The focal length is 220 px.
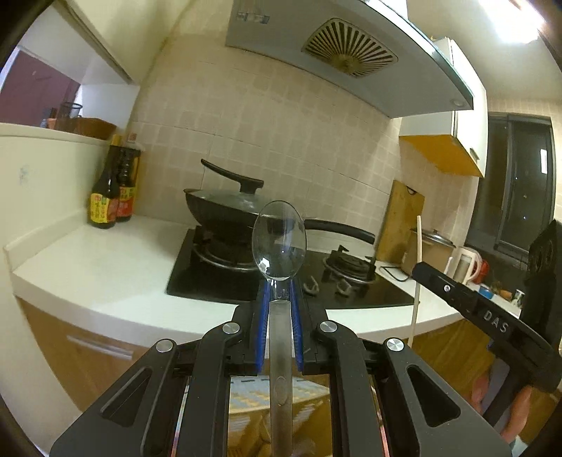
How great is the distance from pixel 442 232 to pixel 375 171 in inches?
27.01

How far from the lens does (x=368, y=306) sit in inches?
19.89

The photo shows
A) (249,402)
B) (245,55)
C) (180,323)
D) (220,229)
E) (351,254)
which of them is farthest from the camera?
(351,254)

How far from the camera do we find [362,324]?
417 mm

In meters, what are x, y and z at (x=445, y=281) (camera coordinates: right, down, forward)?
(0.130, 0.038, 0.130)

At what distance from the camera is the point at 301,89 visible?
0.779 m

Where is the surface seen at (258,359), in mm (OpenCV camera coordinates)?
(-8, 45, 68)

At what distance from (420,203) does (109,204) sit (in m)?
1.518

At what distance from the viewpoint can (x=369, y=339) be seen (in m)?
0.403

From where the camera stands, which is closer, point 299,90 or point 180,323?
point 180,323

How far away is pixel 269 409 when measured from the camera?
0.514 feet

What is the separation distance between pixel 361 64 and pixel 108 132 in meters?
0.951

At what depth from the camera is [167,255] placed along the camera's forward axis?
1.585 ft

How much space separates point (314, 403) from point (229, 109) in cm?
89.7

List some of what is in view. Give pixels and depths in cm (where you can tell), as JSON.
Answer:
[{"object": "lidded wok", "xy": [225, 207], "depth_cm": 43.0}, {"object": "metal spoon", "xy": [279, 243]}]

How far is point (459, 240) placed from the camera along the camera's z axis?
112.3 cm

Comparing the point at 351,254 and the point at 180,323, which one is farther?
the point at 351,254

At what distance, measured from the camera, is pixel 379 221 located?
1090mm
